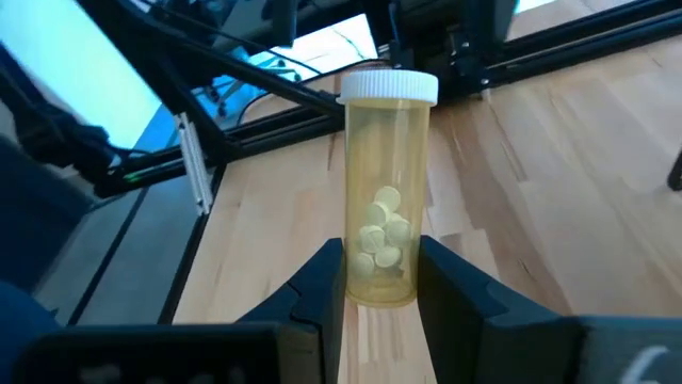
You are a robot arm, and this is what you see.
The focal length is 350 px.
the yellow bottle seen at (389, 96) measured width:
22 millimeters.
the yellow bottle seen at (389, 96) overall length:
63 millimeters.
